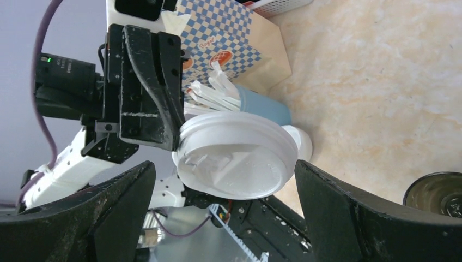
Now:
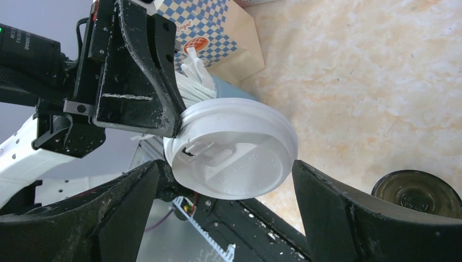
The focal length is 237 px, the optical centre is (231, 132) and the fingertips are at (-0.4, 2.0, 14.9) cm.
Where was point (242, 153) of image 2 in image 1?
[239, 160]
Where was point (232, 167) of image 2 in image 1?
[234, 172]
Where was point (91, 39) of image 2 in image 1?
[108, 66]
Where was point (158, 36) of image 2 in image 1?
[163, 52]
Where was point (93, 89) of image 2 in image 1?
[117, 109]
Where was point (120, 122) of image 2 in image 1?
[138, 136]
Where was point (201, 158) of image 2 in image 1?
[204, 166]
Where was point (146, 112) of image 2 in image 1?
[155, 128]
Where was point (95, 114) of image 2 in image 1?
[119, 131]
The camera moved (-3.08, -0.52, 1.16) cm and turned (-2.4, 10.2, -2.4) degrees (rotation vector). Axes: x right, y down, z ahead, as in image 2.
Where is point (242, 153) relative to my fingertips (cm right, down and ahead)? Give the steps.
Match in image 1: (239, 160)
Lens distortion: small
Corrected for the turn = (239, 160) rotated by (2.4, -10.2, 2.4) degrees = (196, 150)
Disparity in x = 196 - 242 = -46 px
Pixels from centre = 196 - 231 = -35 px
Depth = (focal length × move right - pixels from centre × move ahead) / disparity = (237 × (-3.08) - (-35) × 1.16) / (-46) = (-729.96 - (-40.6)) / (-46) = -689.36 / (-46) = 15.0 cm
Right of the camera = (x - centre x) × depth / focal length = (242 - 231) × 15.0 / 237 = 0.7 cm
Down from the camera = (y - centre y) × depth / focal length = (153 - 132) × 15.0 / 237 = 1.3 cm
Offset = (right, down, depth) - fingertips = (0.7, 1.3, 15.0) - (-0.4, 2.0, 14.9) = (1.1, -0.7, 0.1) cm
Between the fingers? maybe
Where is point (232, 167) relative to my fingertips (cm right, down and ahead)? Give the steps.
Match in image 1: (234, 172)
Lens distortion: small
Corrected for the turn = (234, 172) rotated by (2.4, -10.2, 2.4) degrees = (190, 162)
Disparity in x = 190 - 232 = -42 px
Pixels from centre = 190 - 231 = -41 px
Depth = (focal length × move right - pixels from centre × move ahead) / disparity = (237 × (-3.08) - (-41) × 1.16) / (-42) = (-729.96 - (-47.56)) / (-42) = -682.4 / (-42) = 16.2 cm
Right of the camera = (x - centre x) × depth / focal length = (232 - 231) × 16.2 / 237 = 0.1 cm
Down from the camera = (y - centre y) × depth / focal length = (167 - 132) × 16.2 / 237 = 2.4 cm
Offset = (right, down, depth) - fingertips = (0.1, 2.4, 16.2) - (-0.4, 2.0, 14.9) = (0.5, 0.4, 1.3) cm
Between the fingers? maybe
